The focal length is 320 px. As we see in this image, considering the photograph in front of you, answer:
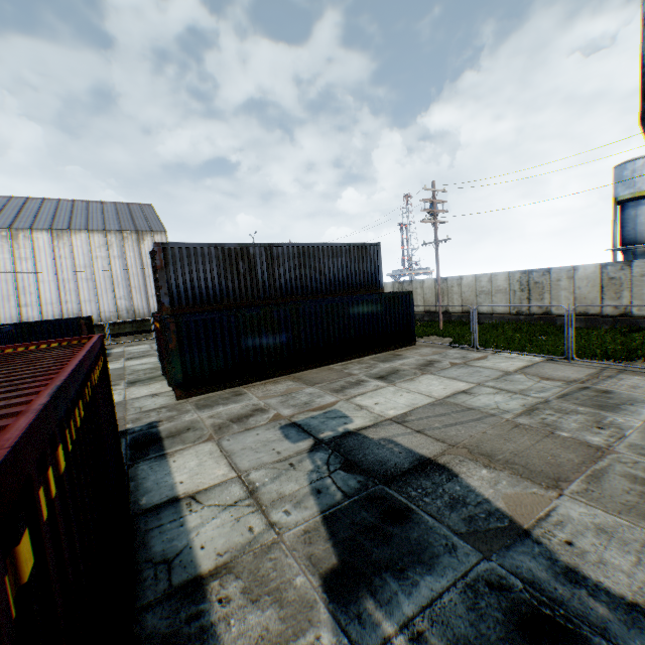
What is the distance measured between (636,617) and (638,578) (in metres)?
0.56

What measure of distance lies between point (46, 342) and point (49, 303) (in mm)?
31219

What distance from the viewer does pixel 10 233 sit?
29203 mm

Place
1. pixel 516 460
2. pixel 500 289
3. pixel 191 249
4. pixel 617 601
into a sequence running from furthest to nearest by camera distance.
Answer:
pixel 500 289, pixel 191 249, pixel 516 460, pixel 617 601

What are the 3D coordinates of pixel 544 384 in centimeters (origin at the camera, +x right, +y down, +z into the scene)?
(689, 192, 1000)

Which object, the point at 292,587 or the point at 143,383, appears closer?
the point at 292,587

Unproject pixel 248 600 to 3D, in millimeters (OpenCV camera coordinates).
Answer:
(-867, 3249, 3773)

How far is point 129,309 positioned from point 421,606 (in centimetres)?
3618

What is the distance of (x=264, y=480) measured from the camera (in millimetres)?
6172

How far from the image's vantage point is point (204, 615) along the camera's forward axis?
3.64 metres

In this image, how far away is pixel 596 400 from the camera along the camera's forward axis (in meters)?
8.48

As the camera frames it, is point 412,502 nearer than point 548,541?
No

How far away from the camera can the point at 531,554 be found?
4051 mm

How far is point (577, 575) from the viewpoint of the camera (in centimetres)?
372

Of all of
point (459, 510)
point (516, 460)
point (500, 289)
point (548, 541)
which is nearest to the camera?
point (548, 541)

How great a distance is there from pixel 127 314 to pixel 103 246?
291 inches

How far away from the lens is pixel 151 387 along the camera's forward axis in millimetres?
13695

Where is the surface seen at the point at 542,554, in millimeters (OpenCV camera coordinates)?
(2755, 2907, 4035)

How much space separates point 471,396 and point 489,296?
16.0m

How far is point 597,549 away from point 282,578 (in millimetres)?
3950

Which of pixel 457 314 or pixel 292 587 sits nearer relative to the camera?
pixel 292 587

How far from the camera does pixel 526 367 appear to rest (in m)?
11.9

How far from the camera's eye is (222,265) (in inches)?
577
